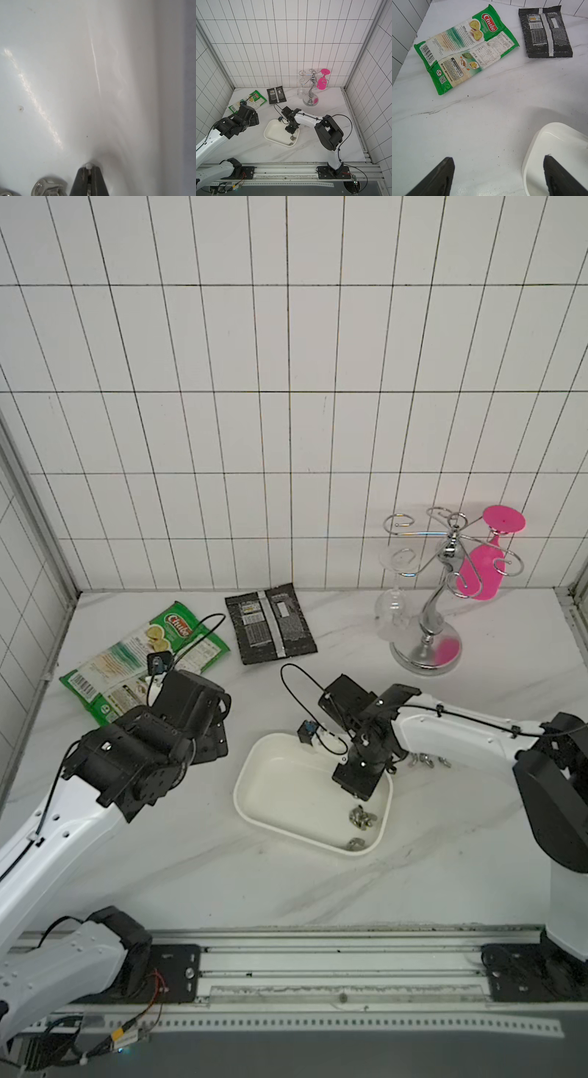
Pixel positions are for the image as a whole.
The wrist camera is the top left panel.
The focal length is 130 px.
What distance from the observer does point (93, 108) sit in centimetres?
9.7

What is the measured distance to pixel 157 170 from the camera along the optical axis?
113mm

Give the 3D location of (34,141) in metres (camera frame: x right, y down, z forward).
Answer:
(-0.053, 0.034, 0.100)

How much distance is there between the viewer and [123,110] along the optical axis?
3.89 inches

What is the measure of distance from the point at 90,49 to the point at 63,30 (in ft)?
0.067

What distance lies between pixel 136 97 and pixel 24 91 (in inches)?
3.25

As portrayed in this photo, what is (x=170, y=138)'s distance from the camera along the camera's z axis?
10.6cm

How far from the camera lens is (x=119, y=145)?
0.348 ft

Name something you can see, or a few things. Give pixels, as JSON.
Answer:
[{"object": "wing nut", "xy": [88, 166]}]

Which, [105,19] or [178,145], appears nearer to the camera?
[105,19]

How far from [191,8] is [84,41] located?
69mm

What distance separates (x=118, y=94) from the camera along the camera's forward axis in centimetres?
9.5

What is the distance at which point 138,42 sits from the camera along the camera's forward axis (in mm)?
88

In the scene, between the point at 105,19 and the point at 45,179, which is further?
the point at 45,179

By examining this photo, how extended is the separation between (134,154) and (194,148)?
0.160 feet

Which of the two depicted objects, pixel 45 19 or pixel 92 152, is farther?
pixel 92 152

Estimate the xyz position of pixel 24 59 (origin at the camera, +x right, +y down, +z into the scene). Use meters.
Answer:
(-0.050, -0.024, 0.084)

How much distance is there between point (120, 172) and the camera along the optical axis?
0.113 m
